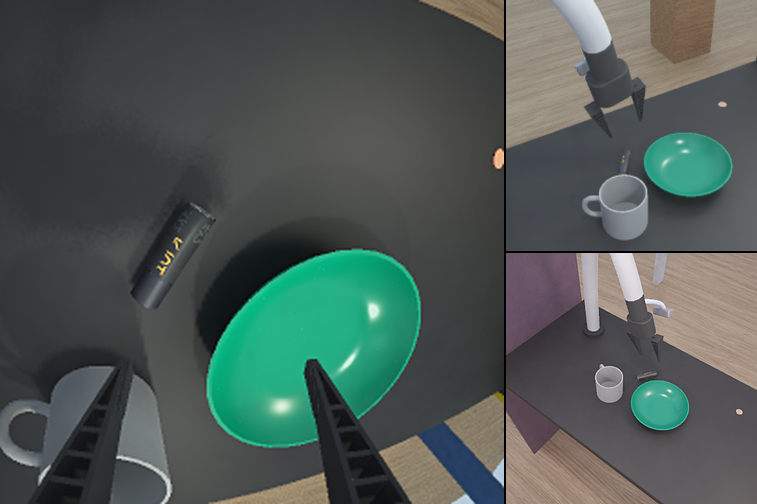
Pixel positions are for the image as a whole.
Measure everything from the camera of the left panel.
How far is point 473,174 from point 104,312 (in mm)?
350

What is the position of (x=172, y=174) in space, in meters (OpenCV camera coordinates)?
(-0.048, -0.048, 0.214)

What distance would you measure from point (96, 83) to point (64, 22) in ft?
0.151

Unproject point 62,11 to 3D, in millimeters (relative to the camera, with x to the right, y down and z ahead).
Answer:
(-107, -143, 155)

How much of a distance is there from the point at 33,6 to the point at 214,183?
164 millimetres

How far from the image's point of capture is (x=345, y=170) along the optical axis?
0.252 m

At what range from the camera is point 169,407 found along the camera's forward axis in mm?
277

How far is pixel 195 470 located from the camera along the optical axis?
0.320 m

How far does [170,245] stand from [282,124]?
0.350 feet

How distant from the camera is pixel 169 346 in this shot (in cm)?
25.6

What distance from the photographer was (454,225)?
0.312 m

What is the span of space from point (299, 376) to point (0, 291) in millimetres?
254

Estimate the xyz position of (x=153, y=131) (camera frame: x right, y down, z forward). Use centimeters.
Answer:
(-5.8, -7.3, 20.0)

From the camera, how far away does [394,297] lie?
283mm

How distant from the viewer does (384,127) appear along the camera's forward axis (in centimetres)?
25.0

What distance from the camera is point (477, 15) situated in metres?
1.154

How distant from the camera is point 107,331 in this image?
23.5 cm
